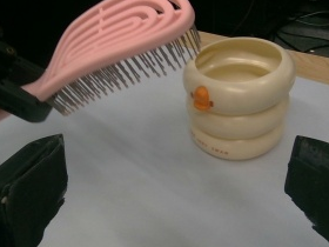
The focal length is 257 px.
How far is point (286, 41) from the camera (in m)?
1.549
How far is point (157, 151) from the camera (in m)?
0.310
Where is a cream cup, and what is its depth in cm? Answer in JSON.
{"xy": [237, 98], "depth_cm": 21.5}
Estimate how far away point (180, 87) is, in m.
0.393
